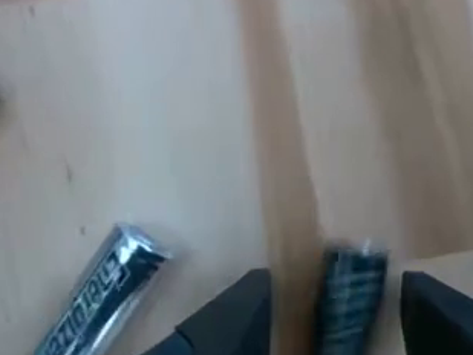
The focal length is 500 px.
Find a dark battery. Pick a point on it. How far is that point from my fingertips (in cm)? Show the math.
Where the fingertips would meet: at (339, 298), depth ≈ 11.0 cm
Dark battery: at (345, 332), depth ≈ 10.8 cm
Ahead = object depth - fingertip depth = 10.8 - 11.0 = -0.2 cm
Right of the fingertips ≈ 0.1 cm
Down from the fingertips ≈ 0.7 cm
Straight-line distance = √(ahead² + right² + down²) = √((-0.2)² + 0.1² + 0.7²) = 0.7 cm
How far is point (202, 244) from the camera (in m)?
0.112
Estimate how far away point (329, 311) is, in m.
0.108
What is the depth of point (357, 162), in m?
0.114
